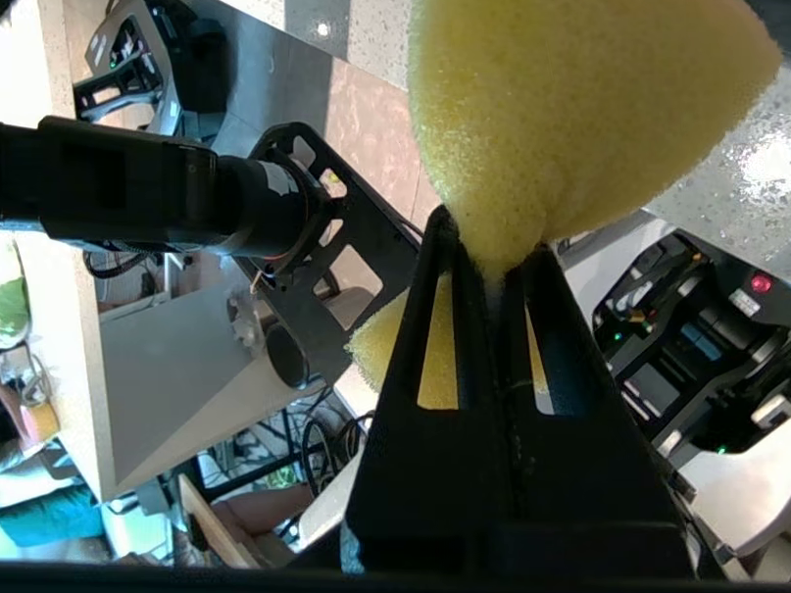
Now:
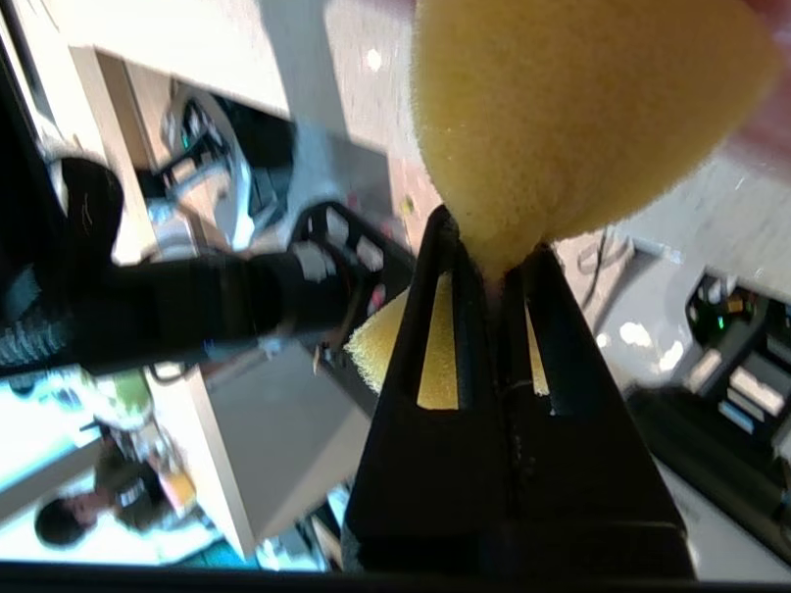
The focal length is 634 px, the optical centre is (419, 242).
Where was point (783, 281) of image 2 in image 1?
[746, 243]
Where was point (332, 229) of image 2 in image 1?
[298, 151]
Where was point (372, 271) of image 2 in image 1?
[333, 197]
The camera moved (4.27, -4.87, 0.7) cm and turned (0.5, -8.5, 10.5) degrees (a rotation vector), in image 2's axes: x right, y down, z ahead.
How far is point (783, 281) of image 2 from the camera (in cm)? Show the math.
In image 1: (746, 243)
Lens distortion: small
Corrected for the turn = (746, 243) rotated by (-0.5, 8.5, -10.5) degrees = (870, 174)
Parallax in y = 174 - 281 = -107 px
Pixels from centre = 174 - 242 = -68 px
Depth = (focal length * move down - pixels from centre * move ahead) / parallax = (634 * (-4.87) - (-68) * 0.7) / (-107) = (-3087.58 - (-47.6)) / (-107) = -3039.98 / (-107) = 28.4 cm
